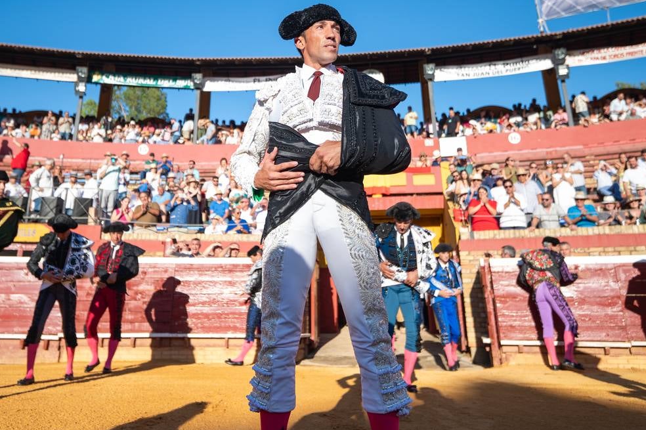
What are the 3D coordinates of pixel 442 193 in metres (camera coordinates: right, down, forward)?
(3.29, -0.60, 13.94)

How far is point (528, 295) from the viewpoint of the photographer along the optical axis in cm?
831

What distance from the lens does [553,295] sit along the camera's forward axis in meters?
7.68

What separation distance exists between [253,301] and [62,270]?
8.57 ft

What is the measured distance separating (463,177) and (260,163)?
11.3 m

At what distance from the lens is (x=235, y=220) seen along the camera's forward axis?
12.4 m

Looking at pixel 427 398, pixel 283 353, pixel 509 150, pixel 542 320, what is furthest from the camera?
pixel 509 150

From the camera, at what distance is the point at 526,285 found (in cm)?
817

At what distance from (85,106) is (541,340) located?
43.7 metres

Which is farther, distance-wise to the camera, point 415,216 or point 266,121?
point 415,216

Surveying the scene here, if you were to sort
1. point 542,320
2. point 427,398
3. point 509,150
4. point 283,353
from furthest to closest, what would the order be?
1. point 509,150
2. point 542,320
3. point 427,398
4. point 283,353

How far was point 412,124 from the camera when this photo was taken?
20.4m

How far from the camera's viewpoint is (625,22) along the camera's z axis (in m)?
19.7

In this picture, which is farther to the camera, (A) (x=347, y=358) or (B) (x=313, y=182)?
(A) (x=347, y=358)

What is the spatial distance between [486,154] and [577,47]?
664 cm

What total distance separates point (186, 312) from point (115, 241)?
2122 millimetres

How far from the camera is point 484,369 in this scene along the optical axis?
802 centimetres

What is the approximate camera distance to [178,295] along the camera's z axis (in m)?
8.71

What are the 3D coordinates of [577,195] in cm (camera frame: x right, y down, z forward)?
(607, -49, 1218)

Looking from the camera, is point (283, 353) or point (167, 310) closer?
point (283, 353)

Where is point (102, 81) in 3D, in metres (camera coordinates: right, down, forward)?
(-10.09, -6.14, 22.34)

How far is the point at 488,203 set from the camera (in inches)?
444

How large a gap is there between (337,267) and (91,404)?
3.02 m
